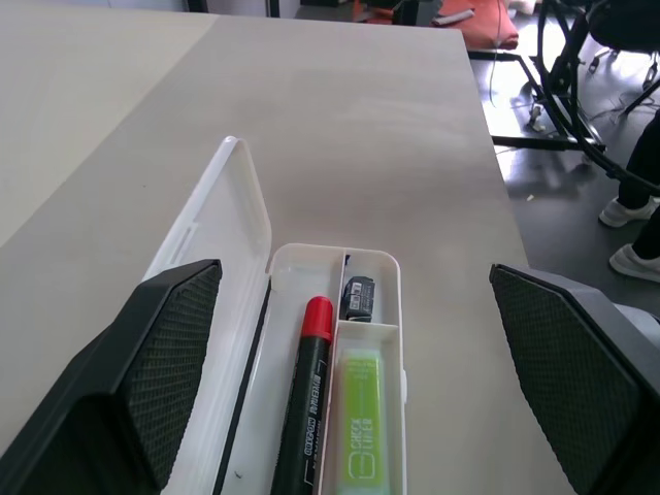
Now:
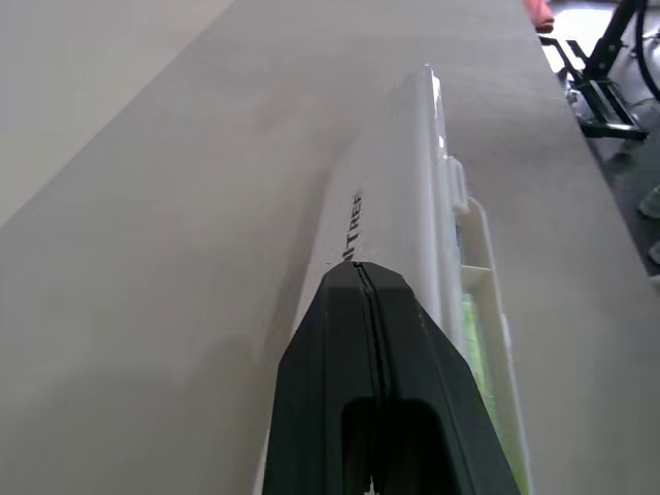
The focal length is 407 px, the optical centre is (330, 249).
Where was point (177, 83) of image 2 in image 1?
[131, 139]
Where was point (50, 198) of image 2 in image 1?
[4, 265]
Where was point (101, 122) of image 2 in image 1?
[56, 183]
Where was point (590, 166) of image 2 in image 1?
[505, 217]
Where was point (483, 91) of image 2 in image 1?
[417, 141]
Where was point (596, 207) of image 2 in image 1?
[505, 260]
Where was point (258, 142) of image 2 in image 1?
hidden
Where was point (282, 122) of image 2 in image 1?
hidden
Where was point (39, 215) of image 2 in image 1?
out of view
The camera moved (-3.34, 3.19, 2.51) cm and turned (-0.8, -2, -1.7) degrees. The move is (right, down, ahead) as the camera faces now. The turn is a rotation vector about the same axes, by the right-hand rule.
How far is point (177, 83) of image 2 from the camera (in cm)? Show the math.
In image 1: (131, 139)
Lens distortion: small
Without the rotation = (131, 139) rotated by (0.8, 2, 1.7) degrees = (151, 129)
Shift in y = 129 − 83 = 46 px
Pixels from centre = 129 − 249 = -120 px
Depth = (focal length × move down − pixels from centre × move ahead) / shift = (407 × 3.19 − (-120) × 2.51) / 46 = (1298.33 − (-301.2)) / 46 = 1599.53 / 46 = 34.8 cm
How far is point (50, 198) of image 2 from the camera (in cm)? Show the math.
In image 1: (4, 265)
Lens distortion: too large to triangulate
Depth by eye ≈ 24.3 cm
